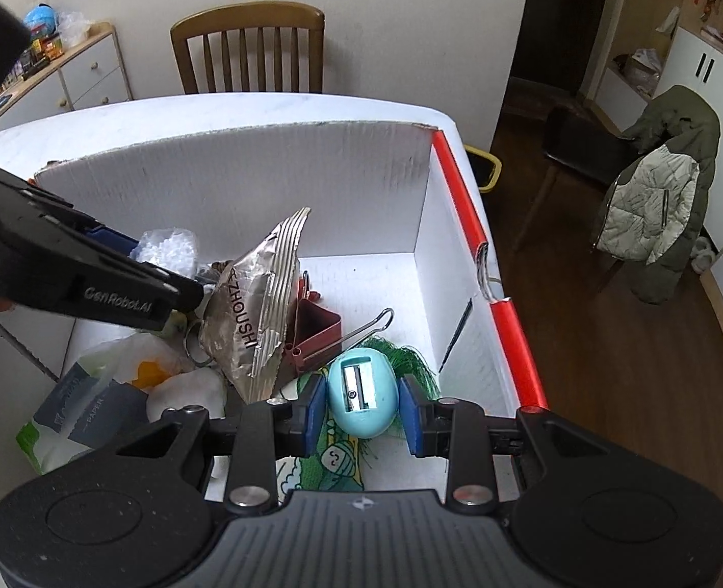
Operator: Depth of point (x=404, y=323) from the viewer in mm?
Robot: 248
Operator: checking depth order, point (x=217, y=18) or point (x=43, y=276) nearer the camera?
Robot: point (x=43, y=276)
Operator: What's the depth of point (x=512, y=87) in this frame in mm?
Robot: 2228
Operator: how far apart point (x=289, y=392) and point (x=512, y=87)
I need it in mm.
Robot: 2752
